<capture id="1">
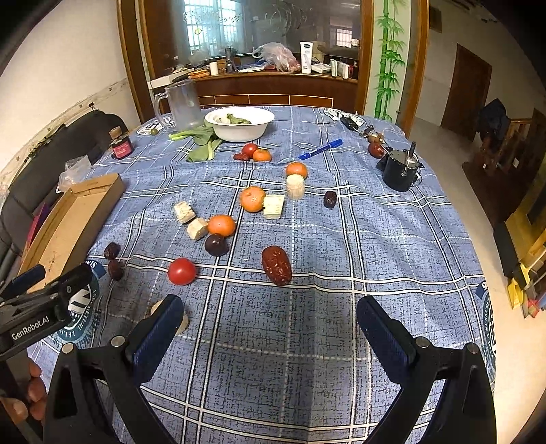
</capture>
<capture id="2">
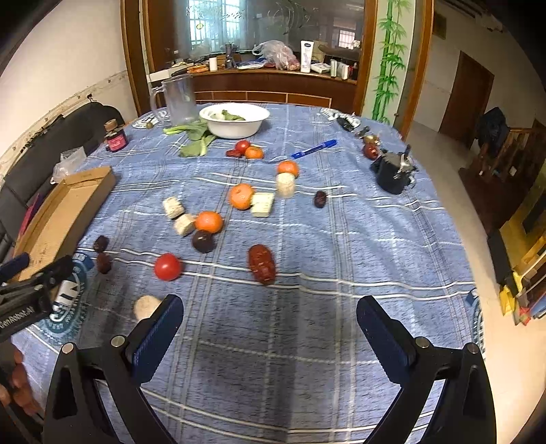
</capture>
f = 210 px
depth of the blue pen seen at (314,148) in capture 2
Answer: It's 38.5 centimeters away.
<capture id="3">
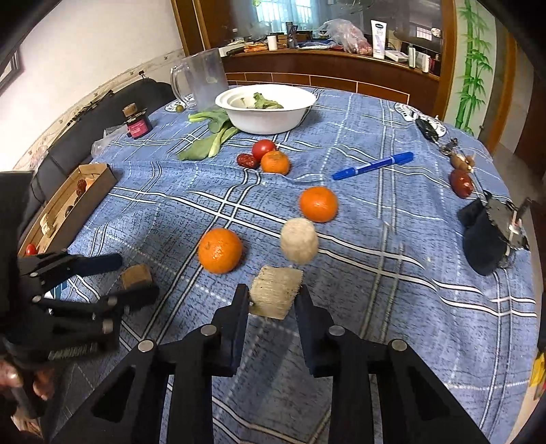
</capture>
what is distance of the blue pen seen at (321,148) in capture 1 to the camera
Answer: It's 38.6 centimeters away.
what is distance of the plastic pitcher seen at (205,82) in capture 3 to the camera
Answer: 31.3 centimeters from the camera.
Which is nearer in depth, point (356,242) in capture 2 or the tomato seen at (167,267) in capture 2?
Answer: Pretty sure it's the tomato seen at (167,267) in capture 2.
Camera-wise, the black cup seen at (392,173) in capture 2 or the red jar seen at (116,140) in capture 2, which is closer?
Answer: The black cup is nearer.
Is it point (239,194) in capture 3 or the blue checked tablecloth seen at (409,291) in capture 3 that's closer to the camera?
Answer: Going with the blue checked tablecloth seen at (409,291) in capture 3.
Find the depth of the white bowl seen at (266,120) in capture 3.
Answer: It's roughly 24.9 centimeters from the lens.
